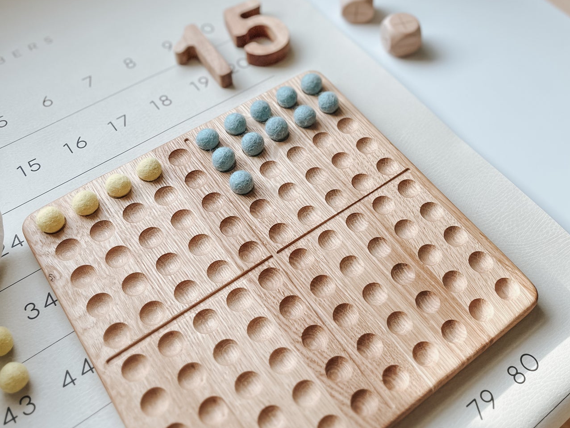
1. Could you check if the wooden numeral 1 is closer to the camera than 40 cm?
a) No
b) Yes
a
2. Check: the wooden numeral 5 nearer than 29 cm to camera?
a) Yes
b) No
b
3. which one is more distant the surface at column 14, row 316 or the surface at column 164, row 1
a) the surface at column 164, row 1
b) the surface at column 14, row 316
a
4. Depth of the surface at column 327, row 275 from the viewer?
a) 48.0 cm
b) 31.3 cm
a
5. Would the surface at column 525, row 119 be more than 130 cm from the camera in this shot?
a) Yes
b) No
b
